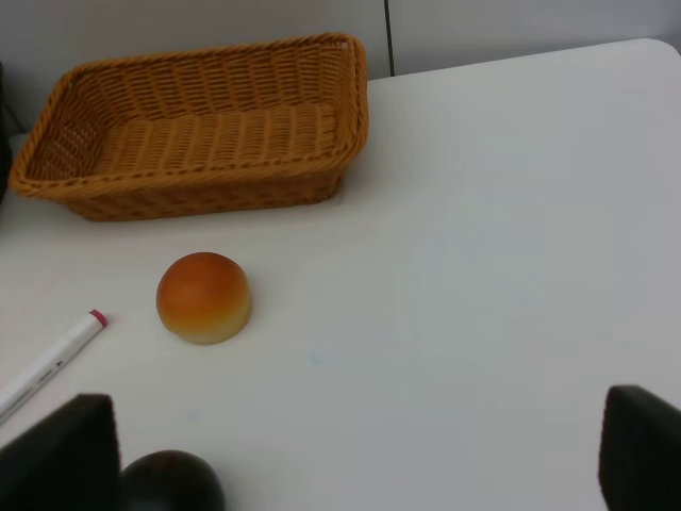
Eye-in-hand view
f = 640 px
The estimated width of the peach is 6.6 centimetres.
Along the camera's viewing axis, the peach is 43.6 centimetres out.
